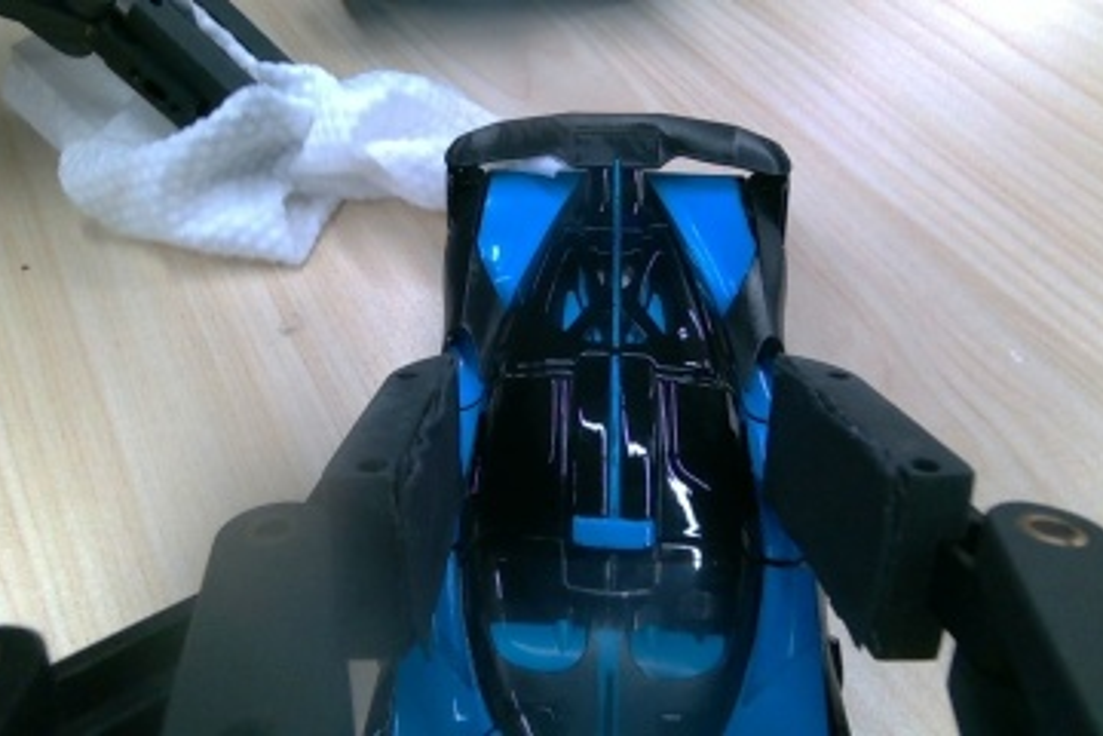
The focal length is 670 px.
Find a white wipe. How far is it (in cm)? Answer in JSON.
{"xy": [231, 188], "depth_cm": 15.6}
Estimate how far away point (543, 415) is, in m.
0.103
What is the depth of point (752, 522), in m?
0.088
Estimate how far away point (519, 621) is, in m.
0.095
